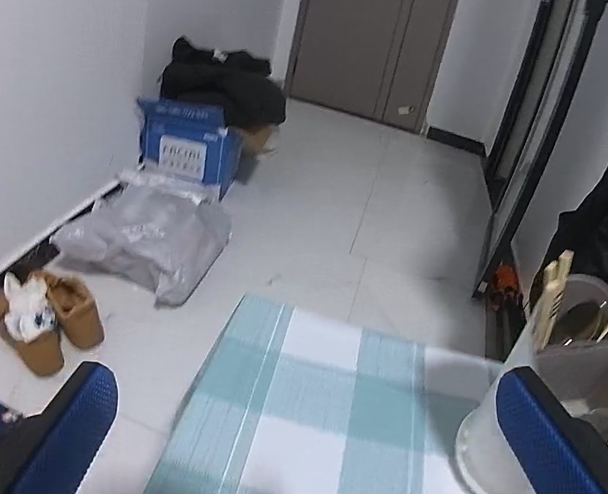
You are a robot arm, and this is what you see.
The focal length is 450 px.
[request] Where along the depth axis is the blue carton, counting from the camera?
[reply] 132.5 cm
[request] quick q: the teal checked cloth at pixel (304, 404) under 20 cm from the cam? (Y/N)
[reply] N
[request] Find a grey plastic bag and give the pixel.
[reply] (150, 242)
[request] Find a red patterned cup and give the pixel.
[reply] There isn't a red patterned cup in this view.
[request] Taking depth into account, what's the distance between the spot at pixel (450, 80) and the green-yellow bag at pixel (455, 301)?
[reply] The camera can't see the green-yellow bag from here.
